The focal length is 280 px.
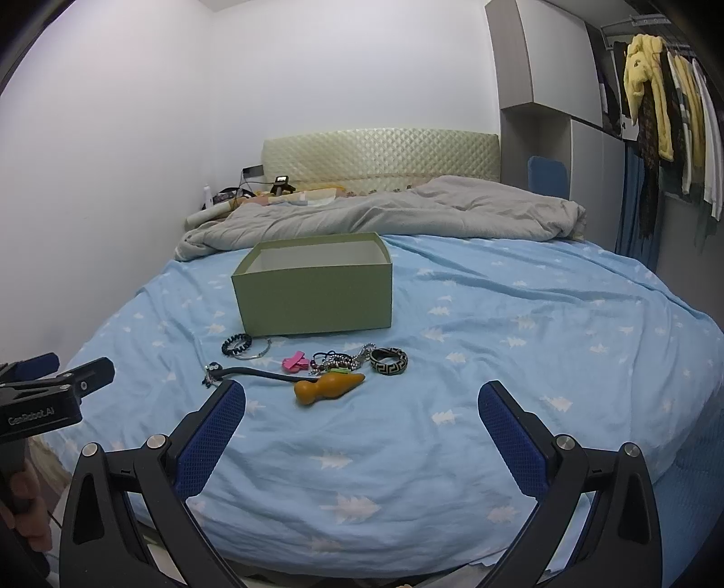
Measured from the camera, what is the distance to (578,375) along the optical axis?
281 millimetres

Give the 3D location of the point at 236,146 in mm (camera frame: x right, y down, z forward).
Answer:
(-924, -1172, 1725)

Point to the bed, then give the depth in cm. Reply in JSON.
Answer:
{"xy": [497, 362], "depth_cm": 33.3}

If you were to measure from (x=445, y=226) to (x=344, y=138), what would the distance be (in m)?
1.27

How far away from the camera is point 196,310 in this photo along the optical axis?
0.51m

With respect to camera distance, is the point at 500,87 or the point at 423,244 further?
the point at 500,87

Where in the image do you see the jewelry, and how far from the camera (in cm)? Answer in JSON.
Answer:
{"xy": [337, 360], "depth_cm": 36.8}

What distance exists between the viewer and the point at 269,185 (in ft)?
5.90

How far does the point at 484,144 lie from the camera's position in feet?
5.39

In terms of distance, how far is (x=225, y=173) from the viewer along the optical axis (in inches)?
71.31

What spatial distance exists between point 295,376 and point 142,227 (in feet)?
4.42

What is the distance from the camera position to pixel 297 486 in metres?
0.20

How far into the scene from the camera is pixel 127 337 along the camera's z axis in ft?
1.40

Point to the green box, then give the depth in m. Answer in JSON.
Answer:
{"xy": [316, 296], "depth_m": 0.399}

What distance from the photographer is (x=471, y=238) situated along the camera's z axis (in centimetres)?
84.7

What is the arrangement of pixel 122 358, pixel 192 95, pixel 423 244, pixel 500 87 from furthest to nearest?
1. pixel 500 87
2. pixel 192 95
3. pixel 423 244
4. pixel 122 358

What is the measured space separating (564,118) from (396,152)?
1289 millimetres

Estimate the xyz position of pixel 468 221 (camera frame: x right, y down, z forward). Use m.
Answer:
(0.364, -0.267, 0.850)

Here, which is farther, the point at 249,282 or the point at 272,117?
the point at 272,117

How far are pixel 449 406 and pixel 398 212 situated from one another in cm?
70.8
